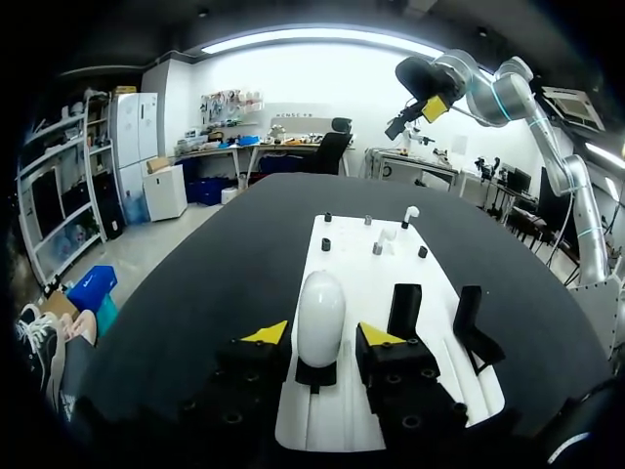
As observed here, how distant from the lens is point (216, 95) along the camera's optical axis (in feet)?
7.490

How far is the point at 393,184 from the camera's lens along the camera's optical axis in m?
0.614

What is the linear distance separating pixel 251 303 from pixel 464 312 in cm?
17.8

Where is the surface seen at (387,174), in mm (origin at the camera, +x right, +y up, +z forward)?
(829, 983, 2631)

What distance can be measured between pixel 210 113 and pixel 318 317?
3.724 meters

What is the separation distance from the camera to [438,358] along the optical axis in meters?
0.121

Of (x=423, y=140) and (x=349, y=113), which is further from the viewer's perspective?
(x=349, y=113)

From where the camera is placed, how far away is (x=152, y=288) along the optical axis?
163mm

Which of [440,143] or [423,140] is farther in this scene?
[440,143]

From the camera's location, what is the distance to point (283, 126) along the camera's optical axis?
2.577 metres

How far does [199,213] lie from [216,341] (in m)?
2.597

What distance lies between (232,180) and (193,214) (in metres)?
0.804

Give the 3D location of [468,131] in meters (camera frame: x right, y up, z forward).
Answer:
(2.212, 1.793, 2.287)

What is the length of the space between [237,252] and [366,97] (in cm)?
301.6

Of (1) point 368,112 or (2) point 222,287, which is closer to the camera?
(2) point 222,287

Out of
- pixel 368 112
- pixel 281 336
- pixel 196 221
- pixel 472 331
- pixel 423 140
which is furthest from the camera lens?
pixel 368 112

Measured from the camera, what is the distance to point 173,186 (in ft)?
5.965

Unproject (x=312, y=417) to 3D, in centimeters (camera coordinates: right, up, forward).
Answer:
(-0.8, -9.7, 8.7)

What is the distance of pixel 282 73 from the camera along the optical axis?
216.8 centimetres

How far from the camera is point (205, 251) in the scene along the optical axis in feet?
0.759

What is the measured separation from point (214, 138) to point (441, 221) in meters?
3.411

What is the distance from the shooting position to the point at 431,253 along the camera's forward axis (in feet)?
0.812

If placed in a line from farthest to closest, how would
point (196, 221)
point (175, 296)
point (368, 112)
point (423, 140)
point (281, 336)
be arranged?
point (368, 112) > point (423, 140) > point (196, 221) > point (175, 296) > point (281, 336)
